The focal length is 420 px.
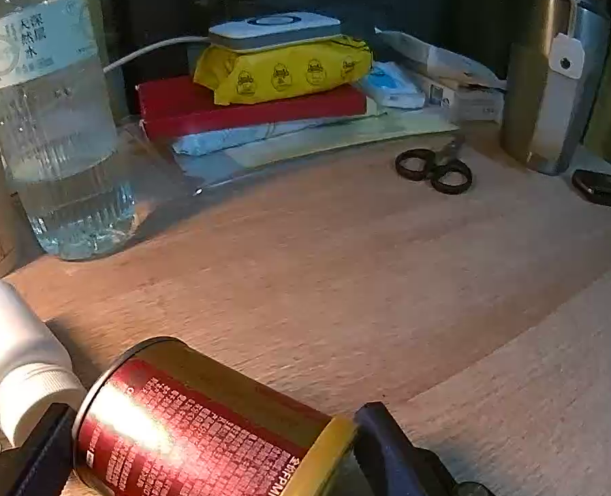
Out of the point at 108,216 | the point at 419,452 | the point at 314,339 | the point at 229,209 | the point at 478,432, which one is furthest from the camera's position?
the point at 229,209

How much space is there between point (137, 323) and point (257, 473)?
0.121 meters

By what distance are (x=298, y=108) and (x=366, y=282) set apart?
0.560 ft

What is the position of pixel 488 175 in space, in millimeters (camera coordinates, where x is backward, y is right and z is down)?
(-306, 145, -58)

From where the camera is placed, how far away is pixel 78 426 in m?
0.087

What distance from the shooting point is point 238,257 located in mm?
218

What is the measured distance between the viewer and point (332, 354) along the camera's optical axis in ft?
0.563

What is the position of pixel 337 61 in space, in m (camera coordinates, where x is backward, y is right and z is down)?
(-0.311, 0.031, -0.147)

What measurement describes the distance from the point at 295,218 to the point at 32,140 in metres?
0.151

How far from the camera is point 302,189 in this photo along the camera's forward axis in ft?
0.897

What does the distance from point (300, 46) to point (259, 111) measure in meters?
0.061

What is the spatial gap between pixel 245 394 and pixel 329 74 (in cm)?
28.0

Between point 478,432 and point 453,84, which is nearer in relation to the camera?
point 478,432

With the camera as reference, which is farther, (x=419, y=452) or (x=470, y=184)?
(x=470, y=184)

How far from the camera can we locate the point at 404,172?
11.47 inches

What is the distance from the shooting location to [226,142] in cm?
30.9

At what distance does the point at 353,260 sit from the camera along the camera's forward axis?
0.719 feet

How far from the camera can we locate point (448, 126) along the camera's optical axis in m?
0.364

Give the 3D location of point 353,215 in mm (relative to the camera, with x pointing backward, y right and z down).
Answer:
(-251, 29, -20)

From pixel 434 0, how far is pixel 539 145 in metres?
0.369

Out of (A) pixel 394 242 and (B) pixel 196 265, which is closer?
(B) pixel 196 265

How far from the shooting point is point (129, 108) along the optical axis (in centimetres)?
37.0

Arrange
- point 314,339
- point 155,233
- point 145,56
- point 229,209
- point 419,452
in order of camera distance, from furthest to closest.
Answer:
point 145,56 > point 229,209 > point 155,233 > point 314,339 > point 419,452
